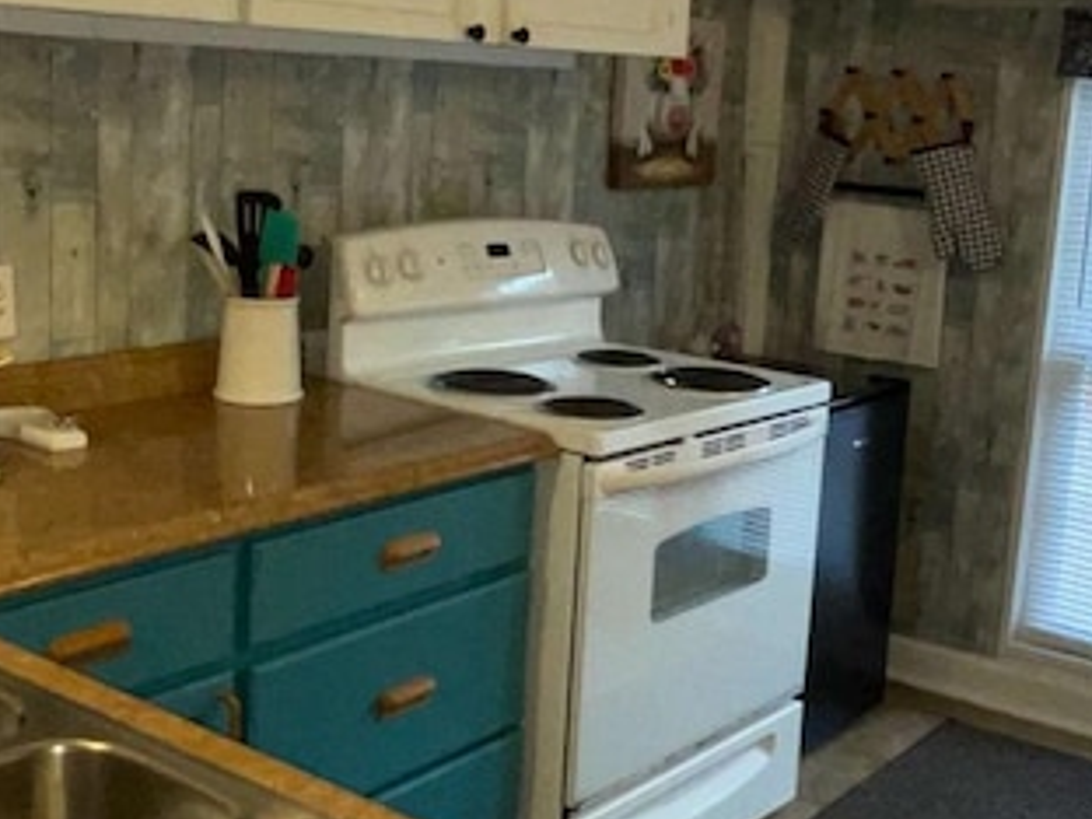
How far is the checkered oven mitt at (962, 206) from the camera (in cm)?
397.3
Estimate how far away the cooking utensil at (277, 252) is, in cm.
276.3
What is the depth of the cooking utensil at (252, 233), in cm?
283.4
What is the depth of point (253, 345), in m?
2.773
